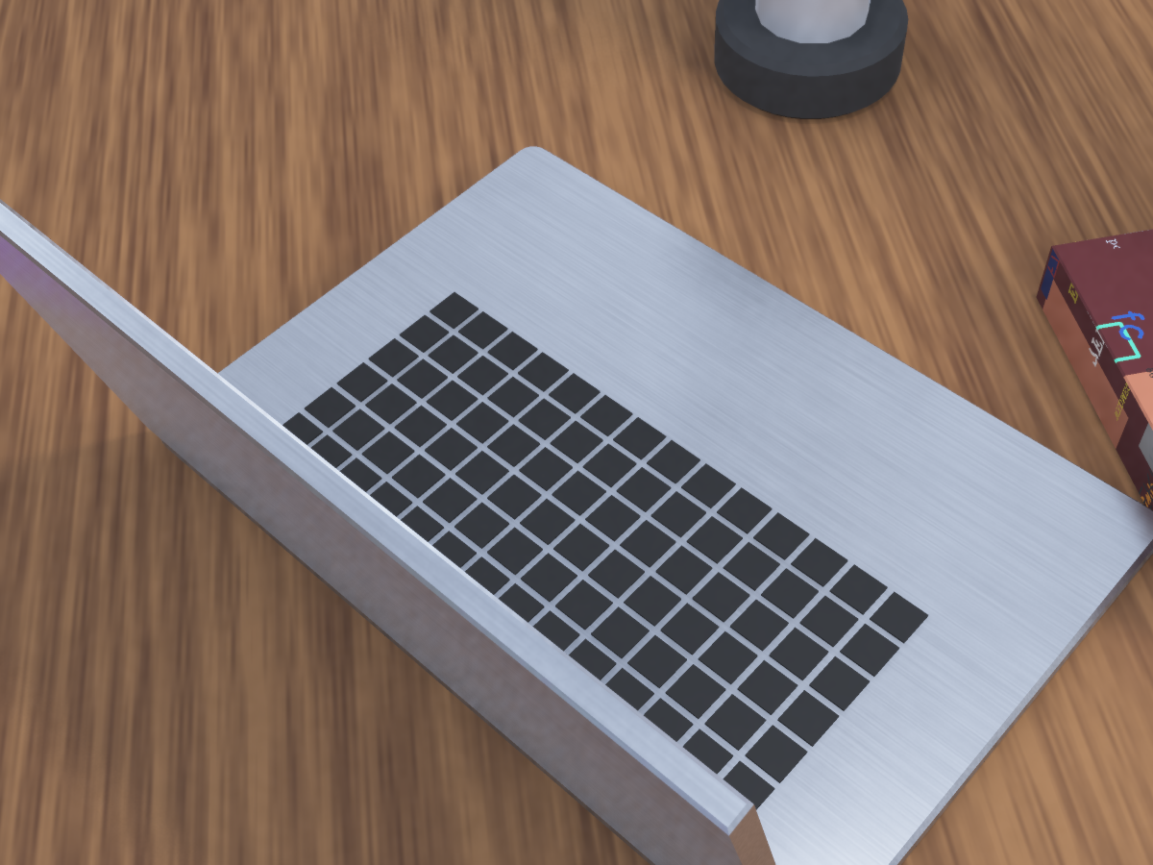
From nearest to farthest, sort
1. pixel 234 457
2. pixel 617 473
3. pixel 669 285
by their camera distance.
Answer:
pixel 234 457 < pixel 617 473 < pixel 669 285

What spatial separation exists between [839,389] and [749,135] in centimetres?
18.4

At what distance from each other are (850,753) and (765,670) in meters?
0.044

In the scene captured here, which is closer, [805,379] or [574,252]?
[805,379]

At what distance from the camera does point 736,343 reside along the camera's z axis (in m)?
0.645

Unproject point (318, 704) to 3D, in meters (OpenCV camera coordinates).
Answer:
(-0.100, 0.105, 0.558)

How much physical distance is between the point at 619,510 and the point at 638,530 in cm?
1.2

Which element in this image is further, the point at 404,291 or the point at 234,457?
the point at 404,291

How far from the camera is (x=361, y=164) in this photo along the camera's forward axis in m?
0.749

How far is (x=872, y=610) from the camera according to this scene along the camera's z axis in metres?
0.558

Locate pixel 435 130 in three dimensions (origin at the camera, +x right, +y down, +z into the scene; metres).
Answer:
(-0.074, -0.160, 0.763)

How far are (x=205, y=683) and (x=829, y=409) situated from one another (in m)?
0.282

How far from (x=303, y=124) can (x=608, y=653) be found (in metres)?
0.368

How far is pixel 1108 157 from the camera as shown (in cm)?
72.6

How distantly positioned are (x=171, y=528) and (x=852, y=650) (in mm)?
287

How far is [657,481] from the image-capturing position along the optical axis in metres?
0.599

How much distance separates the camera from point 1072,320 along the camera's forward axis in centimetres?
63.4

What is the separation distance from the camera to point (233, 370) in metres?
0.649

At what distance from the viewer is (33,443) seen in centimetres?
64.4

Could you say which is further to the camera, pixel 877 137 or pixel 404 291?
pixel 877 137

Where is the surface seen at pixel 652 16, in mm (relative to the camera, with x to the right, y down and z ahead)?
(43, -235, 815)

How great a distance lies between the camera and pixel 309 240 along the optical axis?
716mm

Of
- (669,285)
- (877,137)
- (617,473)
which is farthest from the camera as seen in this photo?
(877,137)
